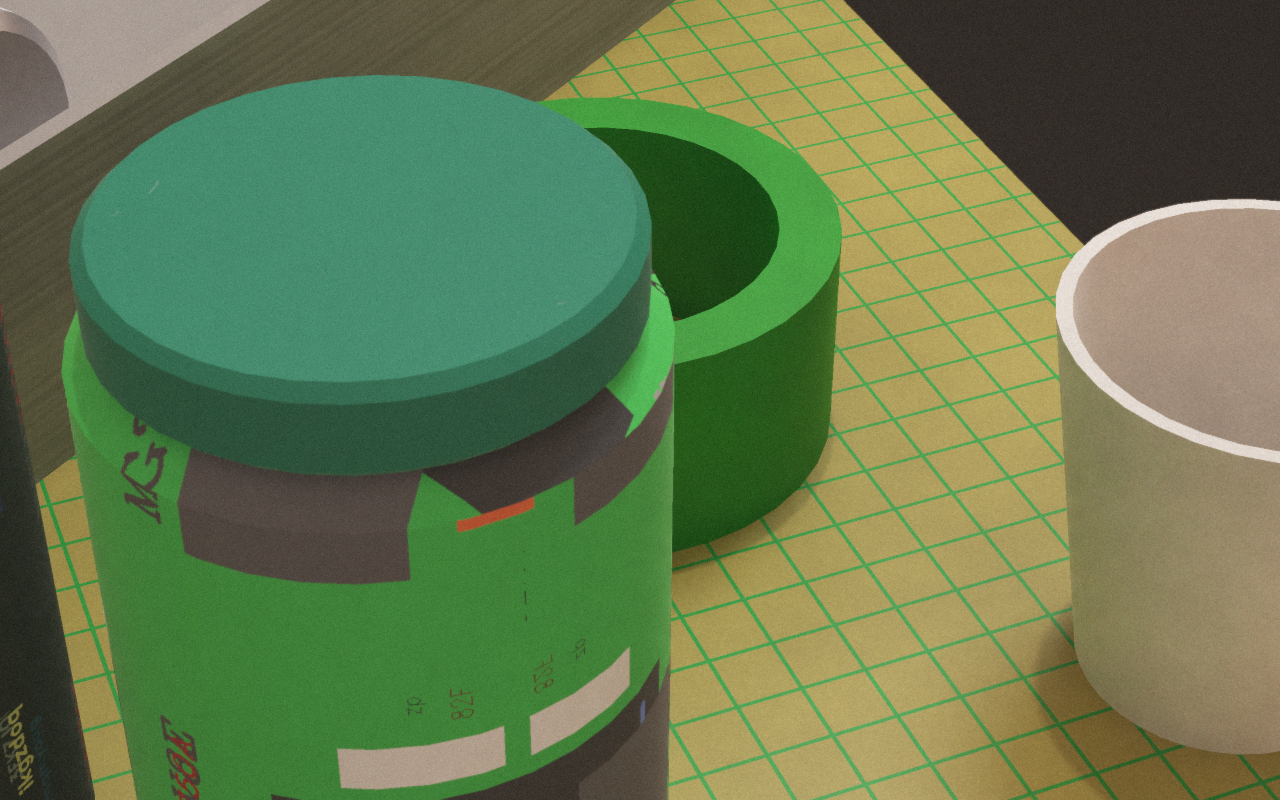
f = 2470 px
Input: how far is it the spot at [148, 715] to the jar located at [378, 450]
Output: 7 cm
Input: how far is it the spot at [329, 291] to the spot at [548, 494]
Output: 4 cm
Input: how far is it the spot at [608, 537] to the spot at [1054, 473]
Output: 21 cm
Input: how far is it the spot at [739, 546] to the spot at [861, 64]
Output: 20 cm
Input: distance from camera to the jar located at [378, 450]?
Output: 31 cm
Input: Please tell me the depth of the spot at [1054, 473] as seen from the camera.
Output: 52 cm
Input: Work out how far the spot at [608, 537] is from the camera's viewpoint.
Output: 33 cm
Input: From the camera, how far is the spot at [148, 715]?
Output: 35 cm
